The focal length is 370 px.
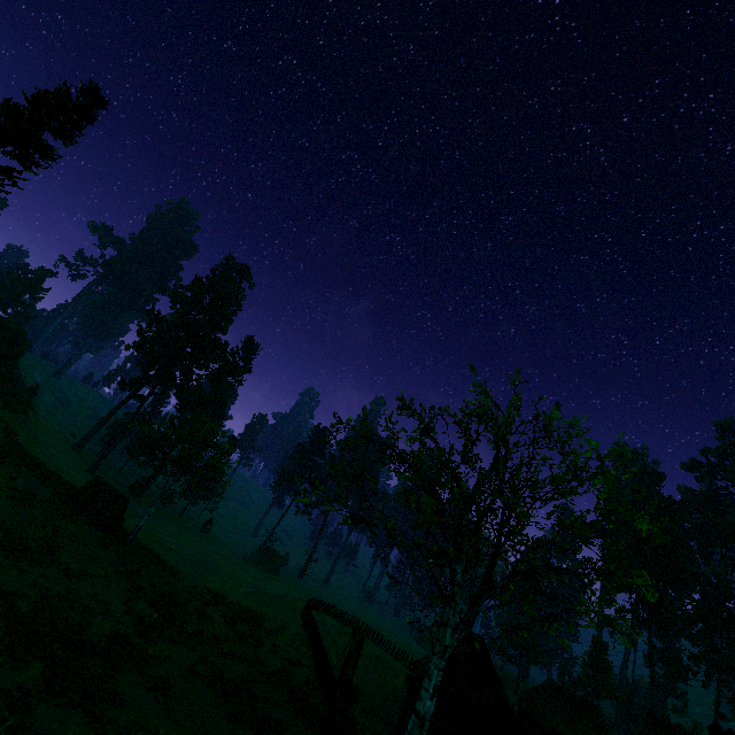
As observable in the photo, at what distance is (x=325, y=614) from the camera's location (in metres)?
41.5

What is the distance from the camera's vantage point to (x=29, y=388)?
53875 millimetres

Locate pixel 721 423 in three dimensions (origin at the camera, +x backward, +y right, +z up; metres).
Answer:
(-75.69, 72.97, -11.47)

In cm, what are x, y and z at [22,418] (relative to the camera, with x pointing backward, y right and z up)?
(-3091, -2902, -430)

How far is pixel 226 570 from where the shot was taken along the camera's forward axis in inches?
1779

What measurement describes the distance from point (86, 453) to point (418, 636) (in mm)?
69369

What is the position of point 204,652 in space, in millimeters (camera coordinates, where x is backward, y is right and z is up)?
(-18344, -8111, -14245)

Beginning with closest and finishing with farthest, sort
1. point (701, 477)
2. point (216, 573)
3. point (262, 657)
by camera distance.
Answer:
point (262, 657)
point (216, 573)
point (701, 477)

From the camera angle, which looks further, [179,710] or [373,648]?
[373,648]

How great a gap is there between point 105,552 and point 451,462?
21784 mm

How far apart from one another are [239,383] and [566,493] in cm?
6425

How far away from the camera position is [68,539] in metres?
20.4

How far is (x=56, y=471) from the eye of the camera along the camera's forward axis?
30.5 meters

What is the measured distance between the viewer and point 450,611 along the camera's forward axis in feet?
46.1

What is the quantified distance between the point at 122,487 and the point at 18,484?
4418 centimetres

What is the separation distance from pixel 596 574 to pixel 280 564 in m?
62.5

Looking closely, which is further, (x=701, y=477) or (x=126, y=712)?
(x=701, y=477)

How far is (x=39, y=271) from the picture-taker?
75.1 meters

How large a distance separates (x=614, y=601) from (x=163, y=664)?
6631 cm

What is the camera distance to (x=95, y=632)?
1486cm

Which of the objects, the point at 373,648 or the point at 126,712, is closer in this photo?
the point at 126,712

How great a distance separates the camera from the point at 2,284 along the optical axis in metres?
72.3

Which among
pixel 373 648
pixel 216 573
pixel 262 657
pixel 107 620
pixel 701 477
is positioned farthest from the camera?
pixel 701 477
